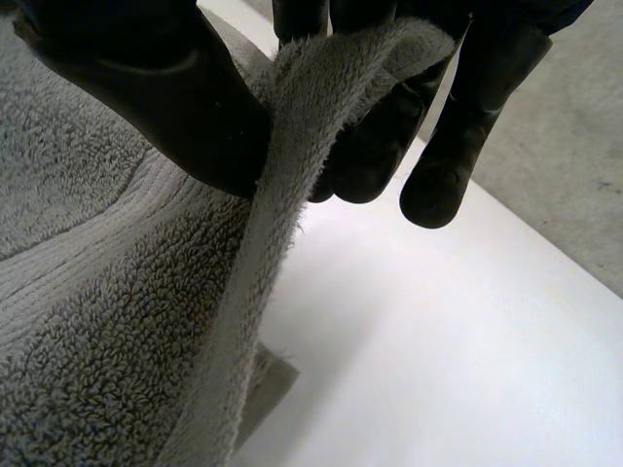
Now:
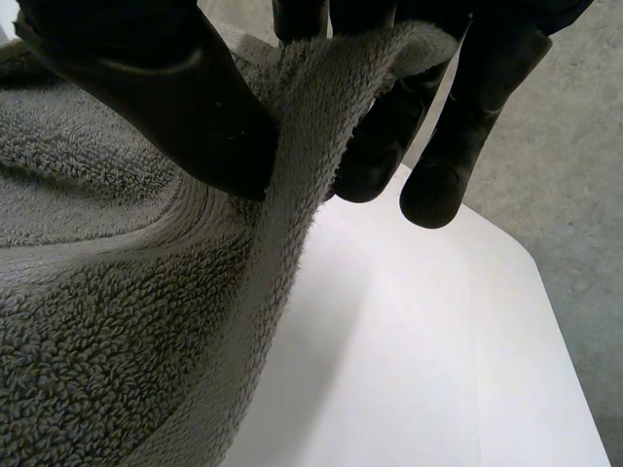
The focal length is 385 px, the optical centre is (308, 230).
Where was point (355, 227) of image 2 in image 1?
[498, 314]
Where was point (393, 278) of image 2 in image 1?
[536, 379]
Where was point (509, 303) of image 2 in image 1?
out of view
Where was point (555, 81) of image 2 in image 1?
out of view
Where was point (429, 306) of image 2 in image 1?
[575, 418]
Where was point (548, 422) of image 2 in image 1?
out of view
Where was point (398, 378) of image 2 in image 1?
out of view
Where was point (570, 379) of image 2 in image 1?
out of view
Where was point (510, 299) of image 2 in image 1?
out of view
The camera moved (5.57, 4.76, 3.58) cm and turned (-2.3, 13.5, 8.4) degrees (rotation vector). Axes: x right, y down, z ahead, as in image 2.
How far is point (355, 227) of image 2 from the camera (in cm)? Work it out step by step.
Match in image 1: (498, 314)
Lens distortion: small
Without the rotation = (498, 314) rotated by (2.3, -13.5, -8.4) degrees = (403, 272)
Disparity in x = 403 − 355 = 48 px
Pixels from centre = 403 − 308 = 95 px
Depth = (focal length × move right − pixels from centre × move ahead) ÷ disparity = (385 × 5.57 − 95 × 3.58) ÷ 48 = (2144.45 − 340.1) ÷ 48 = 1804.35 ÷ 48 = 37.6 cm
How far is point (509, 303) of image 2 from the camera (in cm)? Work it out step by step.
Match in image 1: out of view, so can't triangulate
Depth by eye ≈ 41.6 cm
